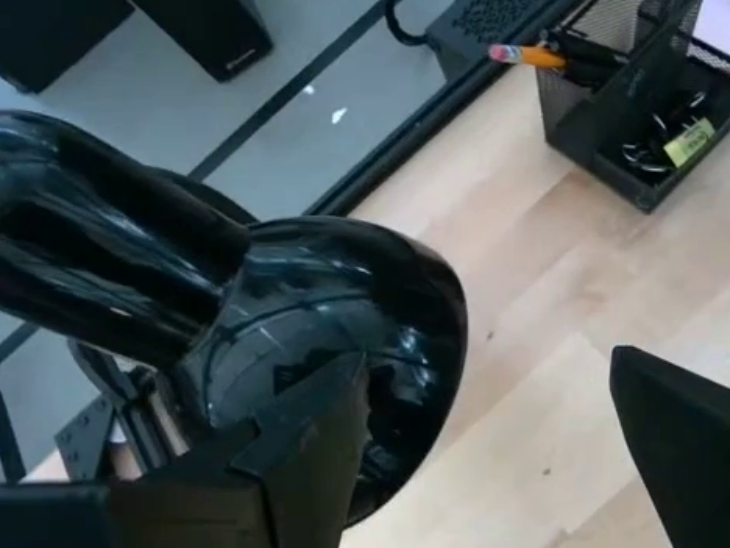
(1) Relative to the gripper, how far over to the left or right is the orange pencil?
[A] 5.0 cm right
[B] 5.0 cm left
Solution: A
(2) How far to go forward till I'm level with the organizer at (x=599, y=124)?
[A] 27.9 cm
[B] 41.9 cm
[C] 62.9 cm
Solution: A
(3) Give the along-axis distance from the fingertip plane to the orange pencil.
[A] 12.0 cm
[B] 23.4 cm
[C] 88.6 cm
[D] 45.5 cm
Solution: B
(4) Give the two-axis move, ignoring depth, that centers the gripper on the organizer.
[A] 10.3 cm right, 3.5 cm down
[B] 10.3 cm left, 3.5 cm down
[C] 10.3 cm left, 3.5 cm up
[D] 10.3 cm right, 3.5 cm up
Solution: D
